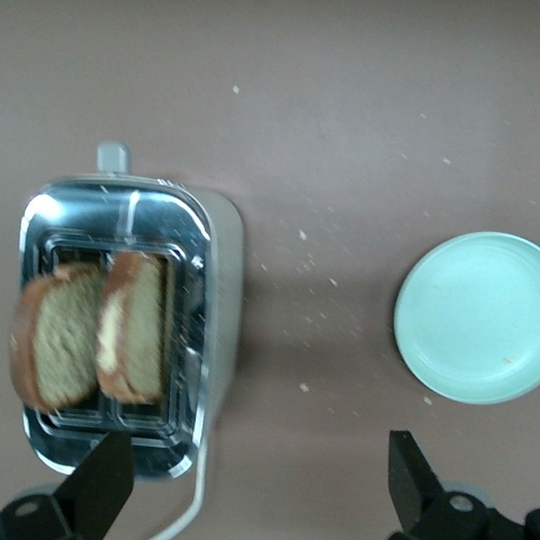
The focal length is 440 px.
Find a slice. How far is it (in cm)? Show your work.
Position in the image: (56, 312)
Endpoints: (50, 410), (60, 265)
Size in the image = sqrt((60 - 50)^2 + (410 - 265)^2) = 145 px
Physical size ≈ 10.7 cm
Distance = focal length * physical size / size in the image = 440 * 10.7 / 145 = 32.5 cm
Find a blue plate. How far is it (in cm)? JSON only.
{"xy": [484, 325], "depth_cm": 50.8}
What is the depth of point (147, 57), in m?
0.477
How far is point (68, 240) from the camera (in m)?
0.328
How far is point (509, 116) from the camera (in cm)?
47.6
